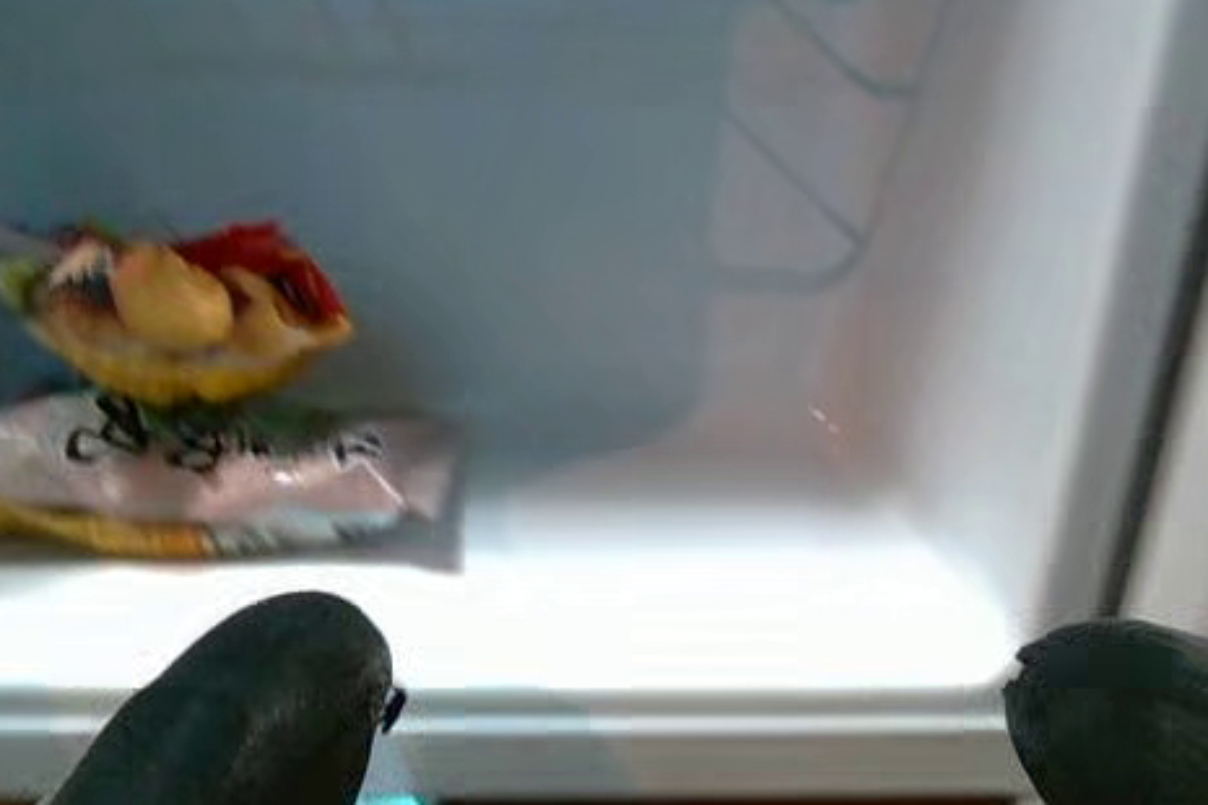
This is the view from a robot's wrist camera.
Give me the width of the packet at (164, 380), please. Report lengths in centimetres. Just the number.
4.8
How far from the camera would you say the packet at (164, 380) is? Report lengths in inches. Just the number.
12.1
